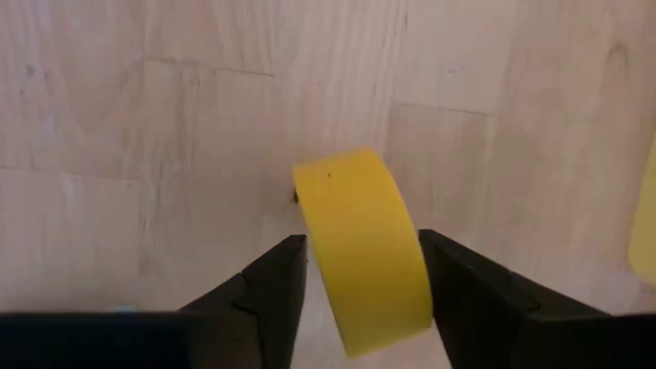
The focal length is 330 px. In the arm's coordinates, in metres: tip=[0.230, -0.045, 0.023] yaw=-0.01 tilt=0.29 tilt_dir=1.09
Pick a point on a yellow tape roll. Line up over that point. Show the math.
Yellow tape roll: pixel (364, 247)
Going straight down, the gripper lands at: (361, 243)
Offset right in the picture ≈ -0.006 m
Offset up in the picture ≈ 0.007 m
Picture right, in the arm's axes = (cos(yaw), sin(yaw)) = (cos(-0.01), sin(-0.01)) = (1.000, -0.010)
Picture up, in the arm's axes = (-sin(yaw), cos(yaw)) = (0.010, 1.000)
Move = offset right × picture right + offset up × picture up = -0.006 × (1.000, -0.010) + 0.007 × (0.010, 1.000) = (-0.006, 0.007) m
Goal = tip + move = (0.230, -0.045) + (-0.006, 0.007) = (0.224, -0.038) m
Distance to move = √((-0.006)² + 0.007²) = 0.009 m
Lined up before moving (within 0.02 m)? 0.009 < 0.02, so yes
